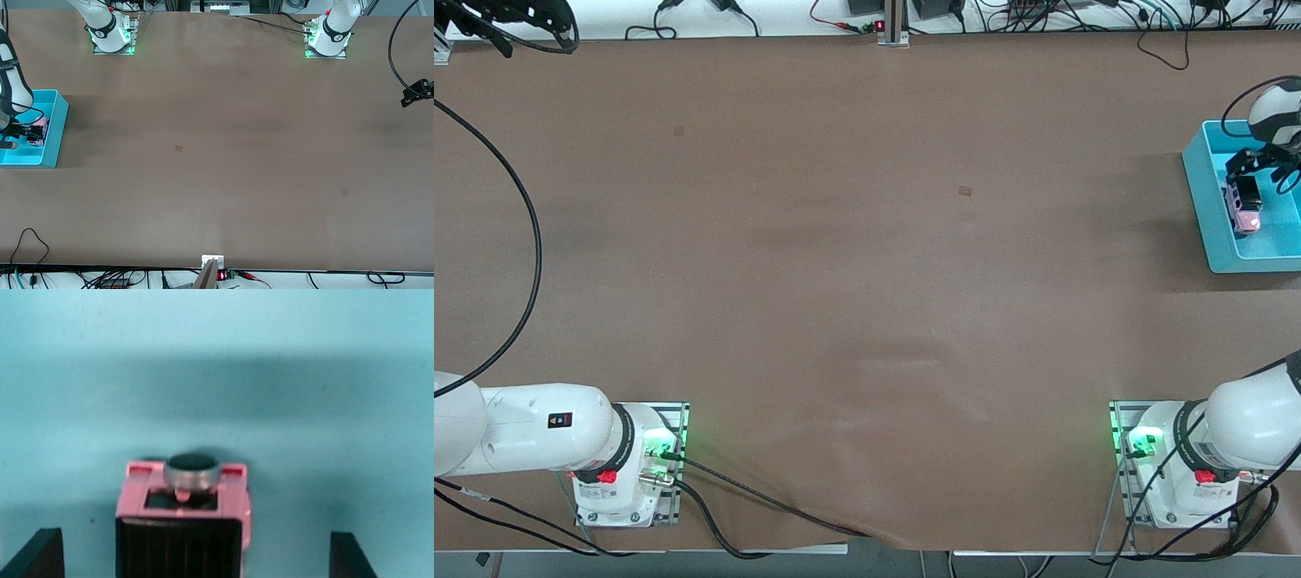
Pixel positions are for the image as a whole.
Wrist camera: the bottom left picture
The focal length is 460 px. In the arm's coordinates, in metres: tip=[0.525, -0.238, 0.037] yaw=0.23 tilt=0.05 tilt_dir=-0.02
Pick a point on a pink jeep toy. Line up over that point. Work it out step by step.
Pink jeep toy: at (183, 558)
Spot straight below the gripper: (200, 543)
Error right in the picture ≈ -0.006 m
Error up in the picture ≈ 0.000 m
Picture right, in the arm's axes = (cos(yaw), sin(yaw)) = (cos(0.23), sin(0.23)) = (0.974, 0.228)
Picture up, in the arm's axes = (-sin(yaw), cos(yaw)) = (-0.228, 0.974)
Move = error right × picture right + error up × picture up = -0.006 × (0.974, 0.228) + 0.000 × (-0.228, 0.974) = (-0.006, -0.001) m
Goal = tip + move = (0.525, -0.238) + (-0.006, -0.001) = (0.519, -0.239) m
Length of the move = √((-0.006)² + (-0.001)²) = 0.006 m
Already lined up (within 0.02 m)? 0.006 < 0.02, so yes
